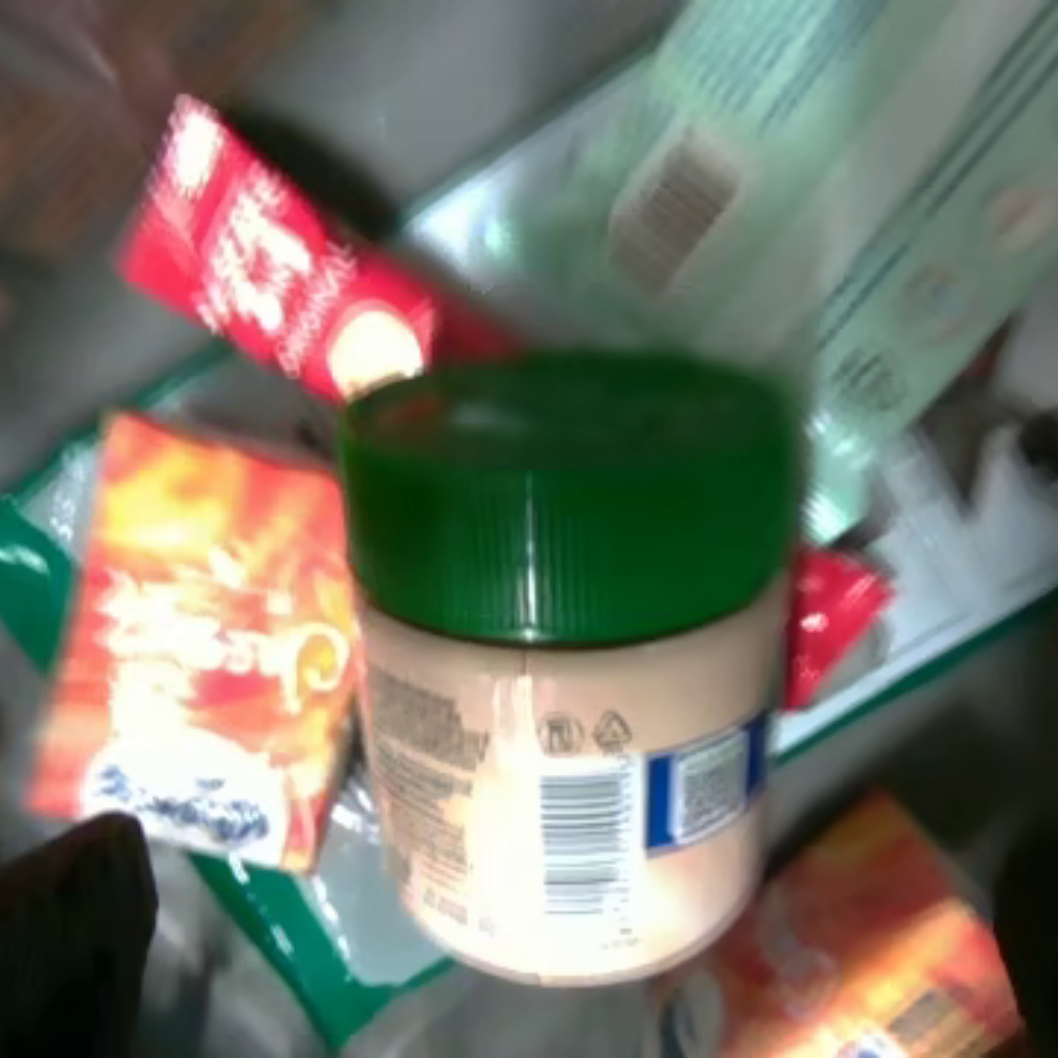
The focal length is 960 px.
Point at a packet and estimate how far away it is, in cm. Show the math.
Position in the image: (198, 724)
Edges: (172, 843), (255, 458)
Span in the image = √((255 - 172)² + (843 - 458)²) = 394 px
Actual span ≈ 6.9 cm
Distance from the camera = focal length · actual span / span in the image = 960 · 6.9 / 394 = 16.8 cm
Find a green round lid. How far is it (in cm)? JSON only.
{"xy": [571, 480], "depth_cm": 12.2}
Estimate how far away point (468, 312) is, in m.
0.177
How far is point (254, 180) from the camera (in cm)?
16.8
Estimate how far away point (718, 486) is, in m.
0.129
